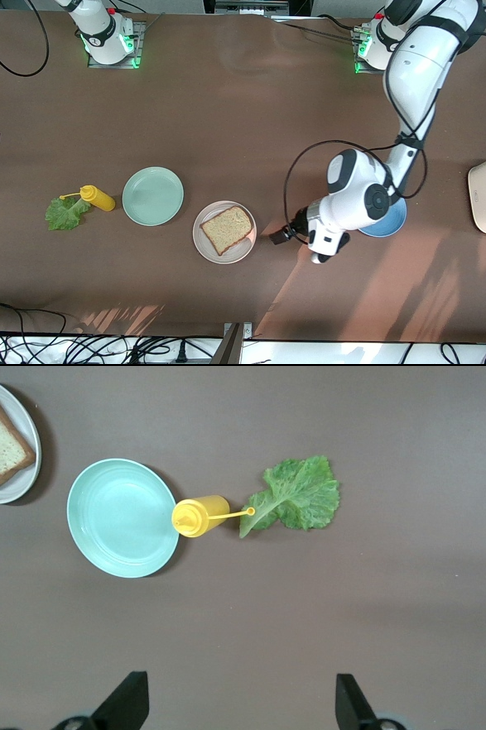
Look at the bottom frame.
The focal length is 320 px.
The distance separating the lettuce located at <297, 495> from the fingertips is 373 mm.
